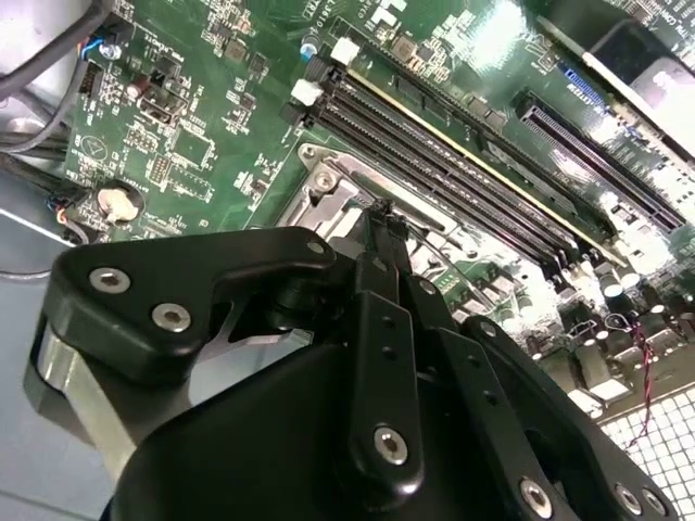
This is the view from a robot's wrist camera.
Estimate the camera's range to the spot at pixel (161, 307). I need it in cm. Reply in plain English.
The spot at pixel (161, 307) is at a depth of 7.2 centimetres.
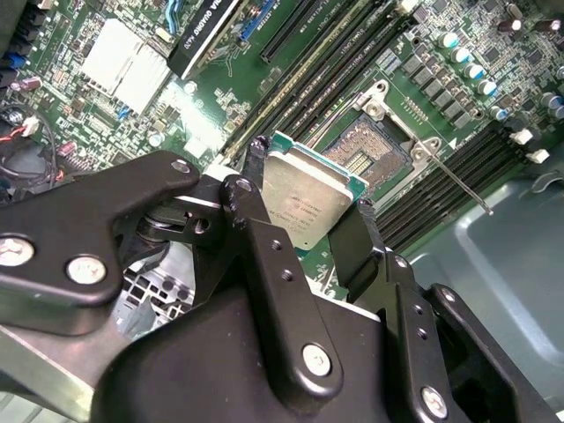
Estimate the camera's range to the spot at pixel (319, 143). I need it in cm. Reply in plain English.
The spot at pixel (319, 143) is at a depth of 24.3 centimetres.
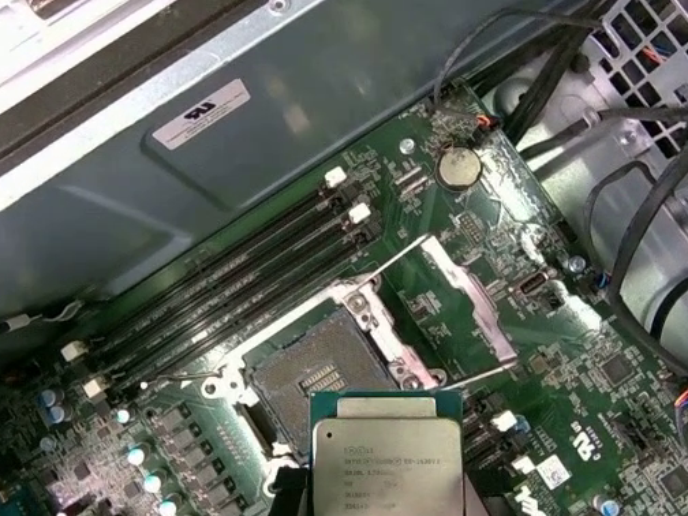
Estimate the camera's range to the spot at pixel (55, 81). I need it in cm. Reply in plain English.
The spot at pixel (55, 81) is at a depth of 12.1 centimetres.
